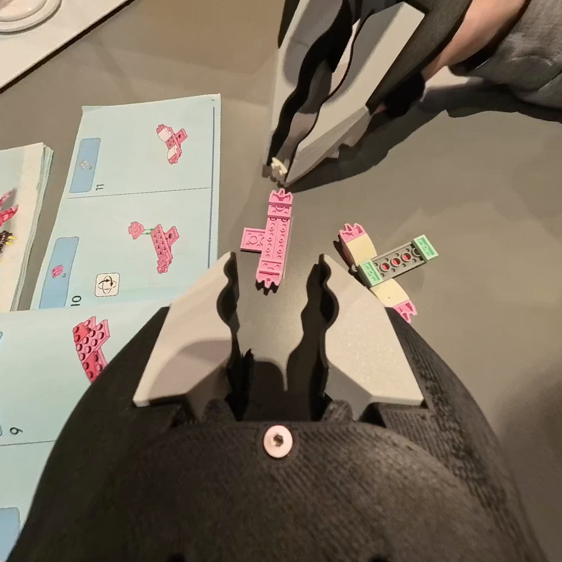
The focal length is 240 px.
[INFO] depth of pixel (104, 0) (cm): 25.4
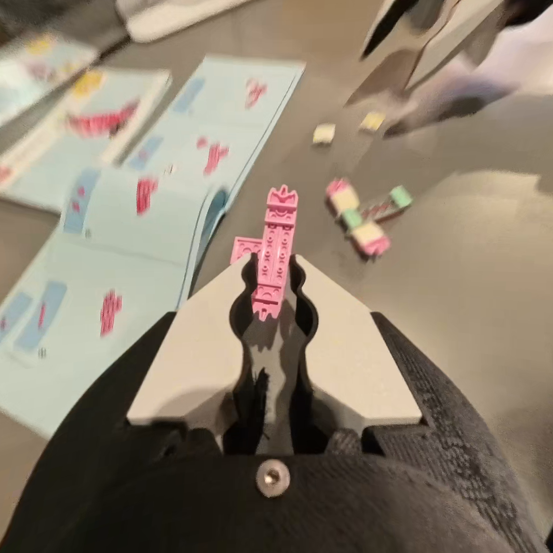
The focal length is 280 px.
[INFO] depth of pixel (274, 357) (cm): 18.3
